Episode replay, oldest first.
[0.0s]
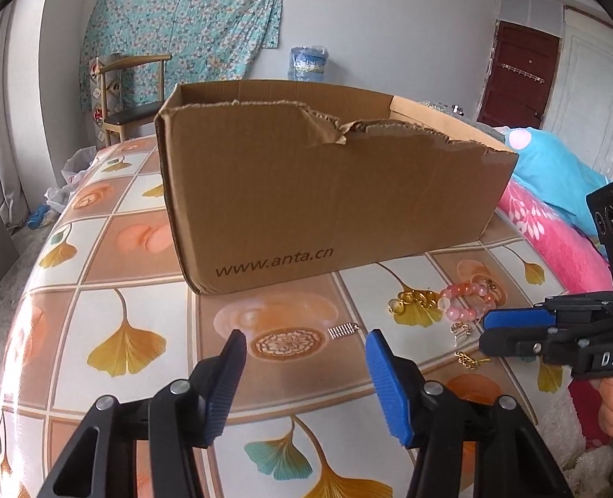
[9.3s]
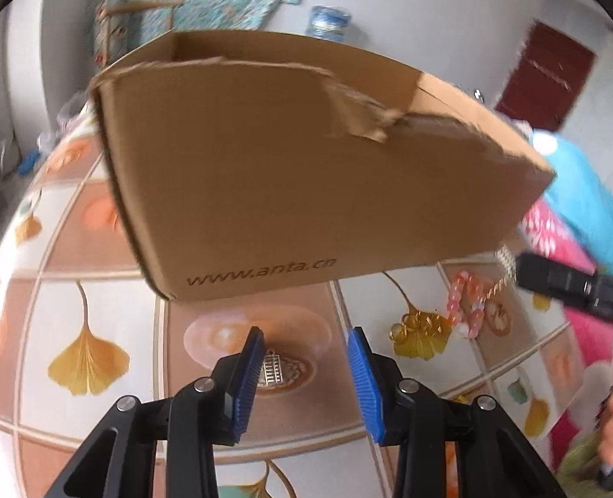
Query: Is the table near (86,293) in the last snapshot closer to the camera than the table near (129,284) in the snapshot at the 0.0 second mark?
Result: yes
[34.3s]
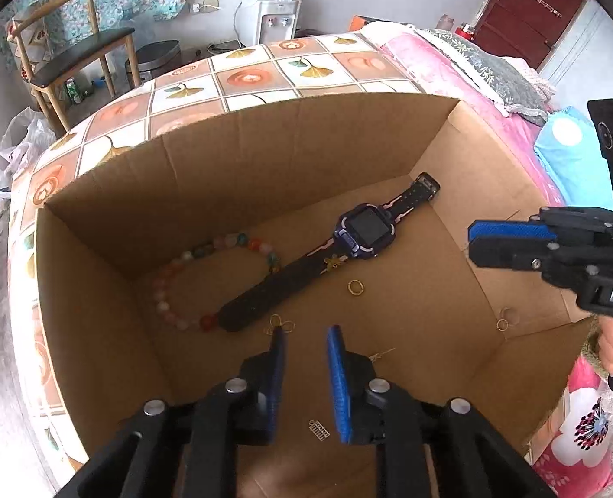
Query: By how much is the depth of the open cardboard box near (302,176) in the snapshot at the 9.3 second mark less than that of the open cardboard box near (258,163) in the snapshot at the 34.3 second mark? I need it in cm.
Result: 6.5
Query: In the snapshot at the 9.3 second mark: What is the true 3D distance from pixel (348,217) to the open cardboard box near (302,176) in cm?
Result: 3.5
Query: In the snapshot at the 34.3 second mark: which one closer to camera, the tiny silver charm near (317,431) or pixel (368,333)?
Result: tiny silver charm near (317,431)
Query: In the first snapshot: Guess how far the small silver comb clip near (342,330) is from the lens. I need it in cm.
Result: 15.7
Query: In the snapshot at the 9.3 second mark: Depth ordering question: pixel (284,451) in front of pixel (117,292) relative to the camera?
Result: yes
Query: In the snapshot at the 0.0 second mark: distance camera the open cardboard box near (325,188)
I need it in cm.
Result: 14.2
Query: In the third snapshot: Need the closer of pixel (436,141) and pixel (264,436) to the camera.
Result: pixel (264,436)
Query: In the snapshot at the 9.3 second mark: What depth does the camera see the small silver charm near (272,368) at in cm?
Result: 12.0
